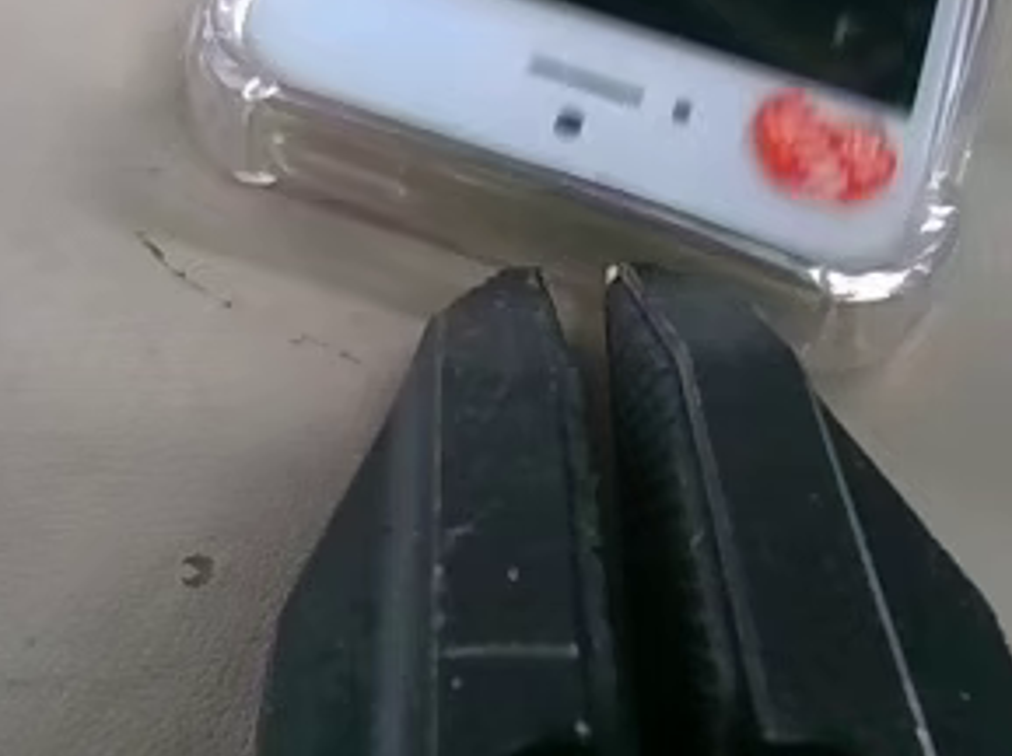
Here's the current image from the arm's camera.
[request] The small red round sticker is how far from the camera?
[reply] approx. 4.1 inches
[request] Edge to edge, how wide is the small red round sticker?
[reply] approx. 0.4 inches
